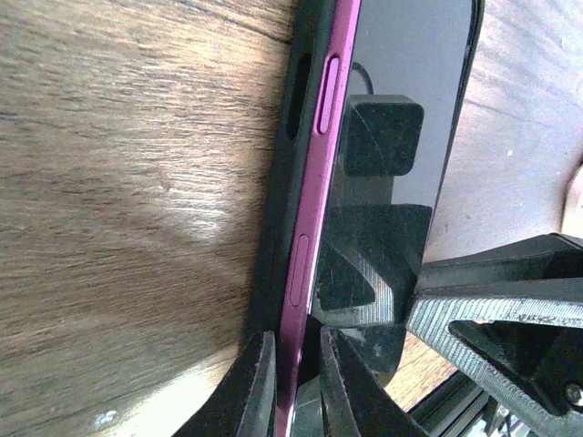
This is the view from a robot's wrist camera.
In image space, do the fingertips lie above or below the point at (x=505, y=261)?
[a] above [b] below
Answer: b
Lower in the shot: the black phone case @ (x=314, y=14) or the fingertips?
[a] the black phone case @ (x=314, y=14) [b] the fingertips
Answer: b
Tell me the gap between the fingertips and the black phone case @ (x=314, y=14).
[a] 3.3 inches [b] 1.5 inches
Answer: a
